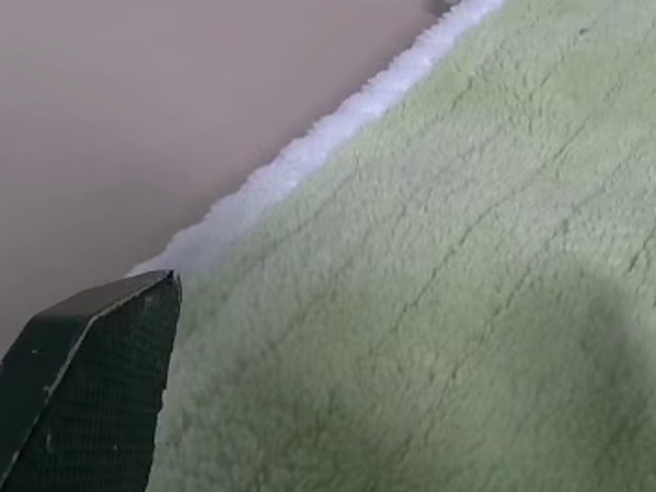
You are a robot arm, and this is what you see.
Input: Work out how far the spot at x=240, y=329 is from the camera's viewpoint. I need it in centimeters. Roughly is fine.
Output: 11 centimeters
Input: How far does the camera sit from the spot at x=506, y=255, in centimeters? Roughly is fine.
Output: 12 centimeters
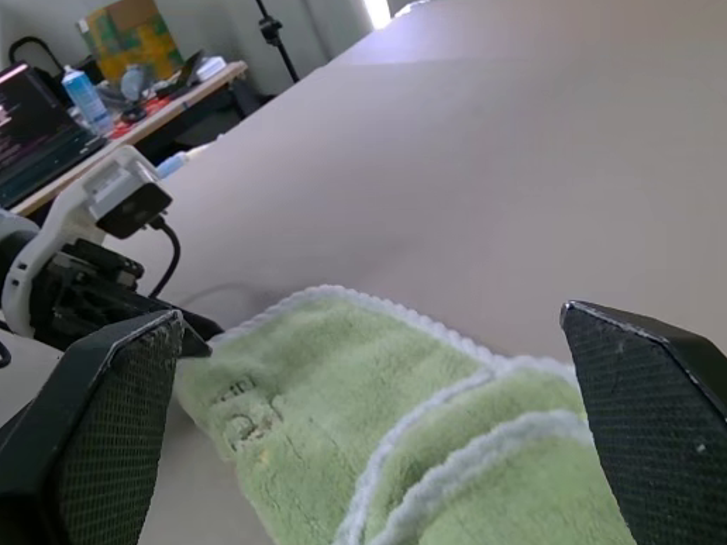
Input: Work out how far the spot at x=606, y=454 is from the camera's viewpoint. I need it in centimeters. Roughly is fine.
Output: 9 centimeters
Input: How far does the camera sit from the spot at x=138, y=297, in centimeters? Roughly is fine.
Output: 29 centimeters
